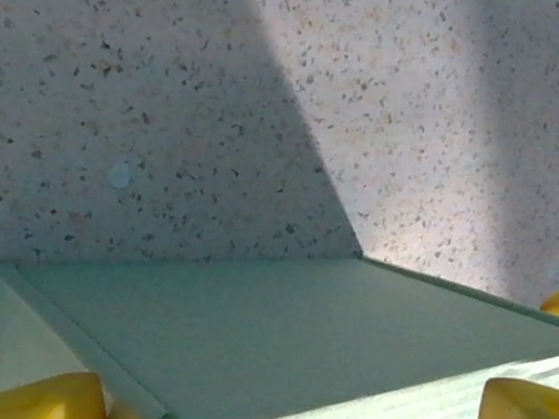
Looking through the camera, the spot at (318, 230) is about 23.6 cm away.
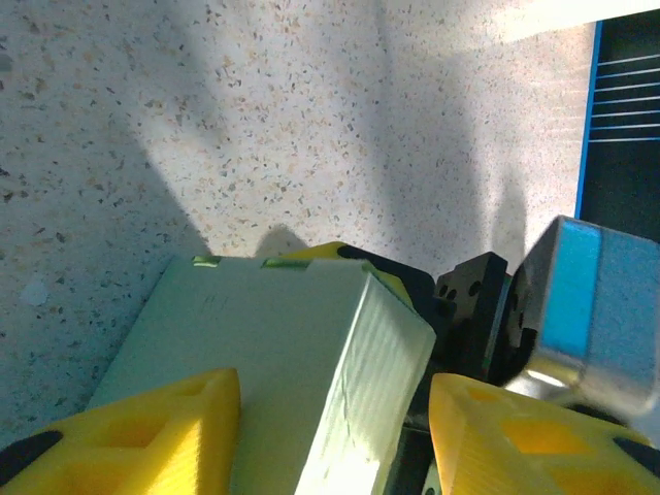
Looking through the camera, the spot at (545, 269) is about 9.3 cm away.
